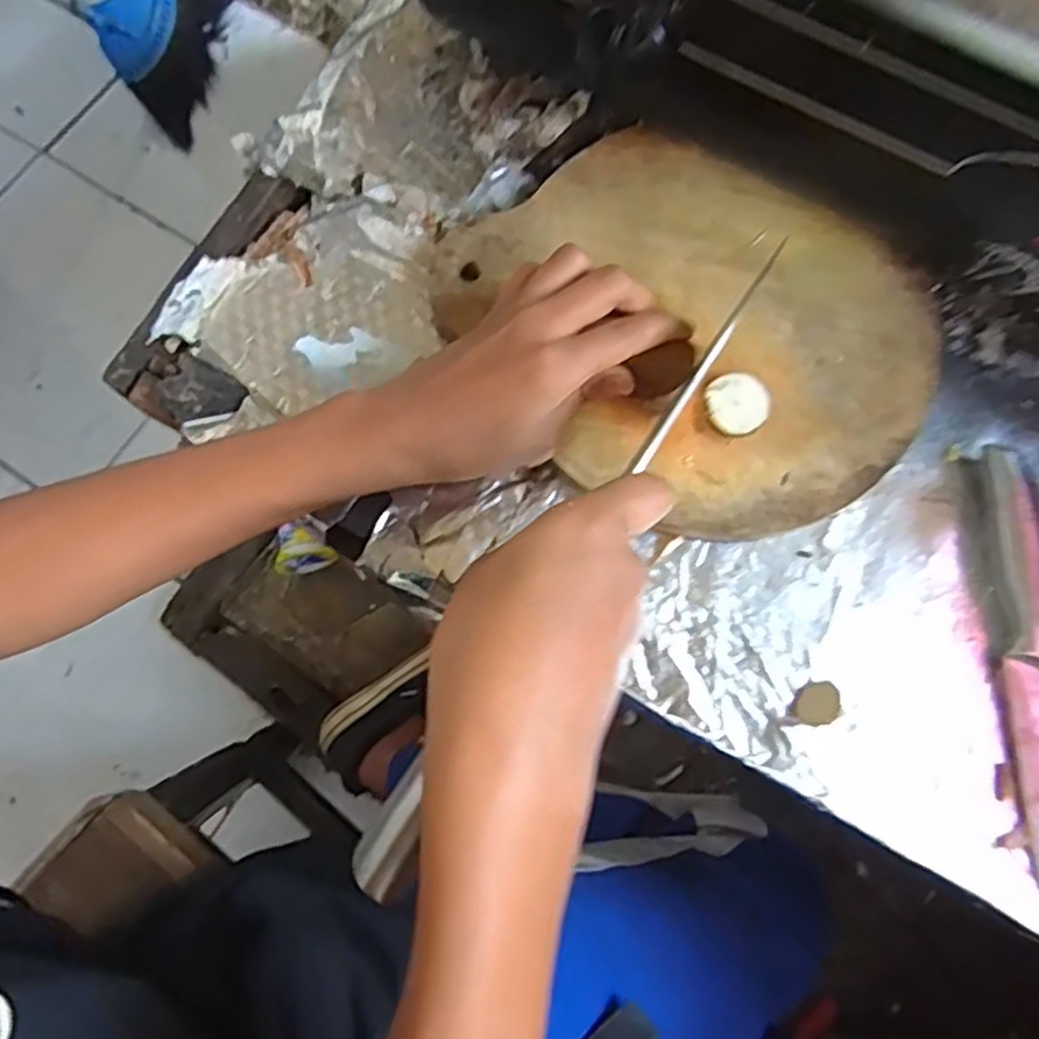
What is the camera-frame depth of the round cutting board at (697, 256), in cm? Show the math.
Edge pixels: (447, 233), (895, 464)
Actual span across the line of sight: about 26.8 cm
Apparent span = sqrt((895 - 447)^2 + (464 - 233)^2) = 504 px
Focal length: about 750 px
Depth = focal length * actual span / apparent span = 750 * 26.8 / 504 = 39.9 cm
